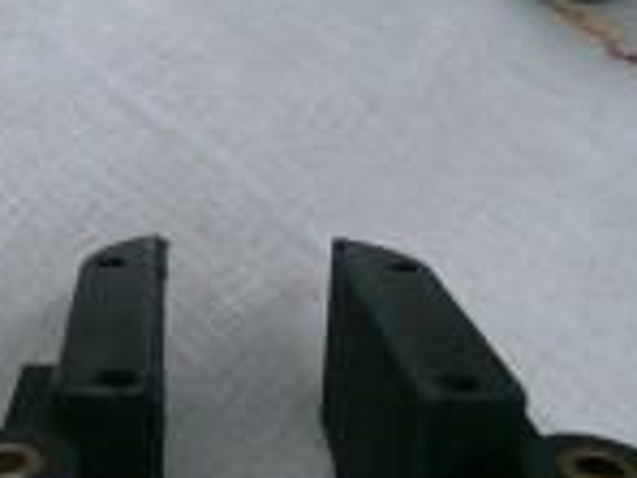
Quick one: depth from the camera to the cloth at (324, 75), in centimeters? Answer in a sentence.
Looking through the camera, the cloth at (324, 75) is about 12.8 cm away.

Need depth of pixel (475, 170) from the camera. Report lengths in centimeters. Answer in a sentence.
The range from the camera to pixel (475, 170) is 12.6 cm.

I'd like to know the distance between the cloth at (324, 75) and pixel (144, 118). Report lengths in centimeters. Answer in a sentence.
The distance separating the cloth at (324, 75) and pixel (144, 118) is roughly 2.8 cm.

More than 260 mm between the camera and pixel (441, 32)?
No.

